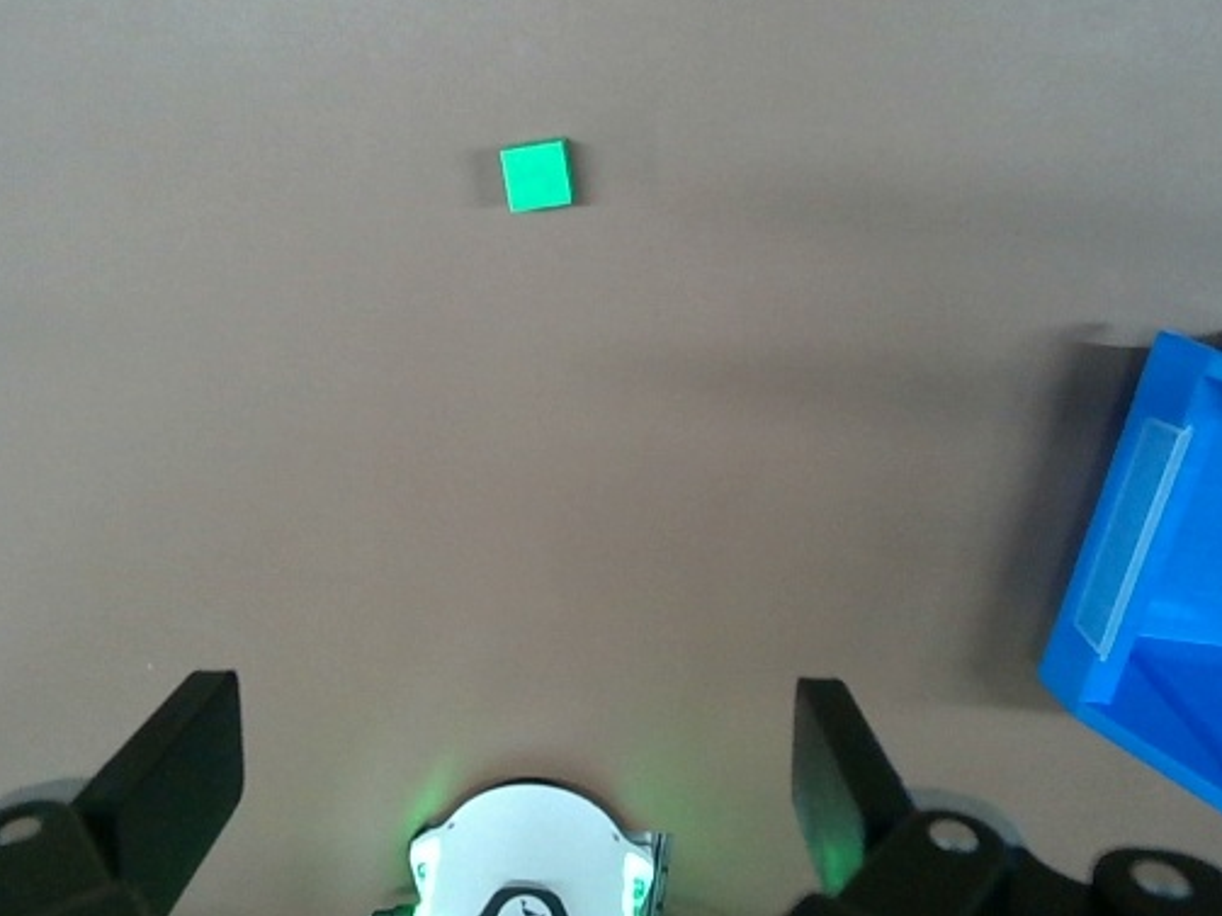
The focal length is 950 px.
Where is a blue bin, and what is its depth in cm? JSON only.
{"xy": [1198, 637], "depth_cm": 64.3}
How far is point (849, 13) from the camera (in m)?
0.53
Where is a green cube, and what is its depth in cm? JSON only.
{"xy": [535, 171], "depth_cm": 52.8}
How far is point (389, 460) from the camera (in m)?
0.63
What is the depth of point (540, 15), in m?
0.53
